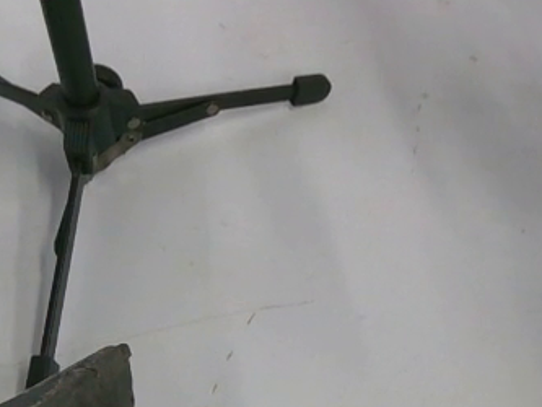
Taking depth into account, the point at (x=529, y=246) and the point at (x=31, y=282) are 22.6 centimetres apart.
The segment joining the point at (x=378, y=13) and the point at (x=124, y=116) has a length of 18.4 centimetres.
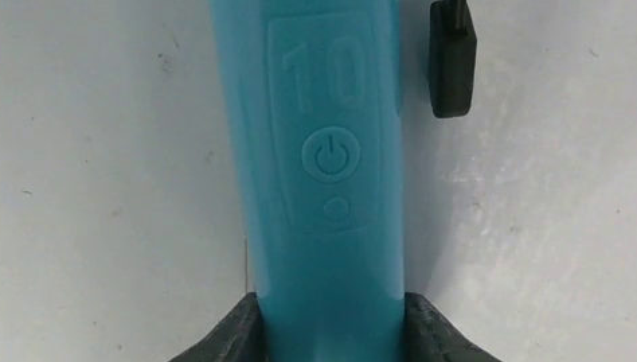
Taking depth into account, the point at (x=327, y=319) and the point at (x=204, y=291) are 4.8 centimetres apart.
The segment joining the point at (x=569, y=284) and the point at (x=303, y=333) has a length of 7.5 centimetres.
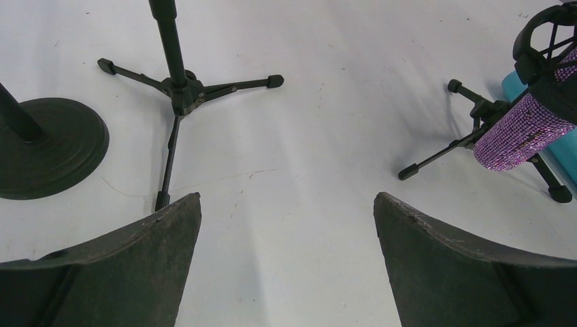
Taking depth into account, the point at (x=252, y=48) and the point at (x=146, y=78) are 15.2 centimetres apart.
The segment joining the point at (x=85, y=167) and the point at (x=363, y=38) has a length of 40.9 centimetres.
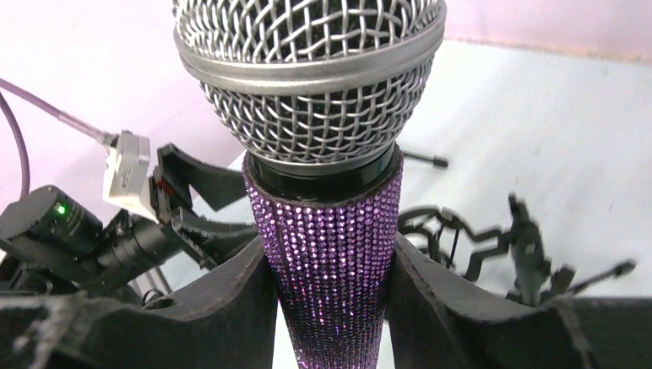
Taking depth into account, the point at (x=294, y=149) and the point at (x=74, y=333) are 4.4 centimetres apart.
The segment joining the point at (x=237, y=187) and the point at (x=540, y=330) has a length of 42.1 centimetres.
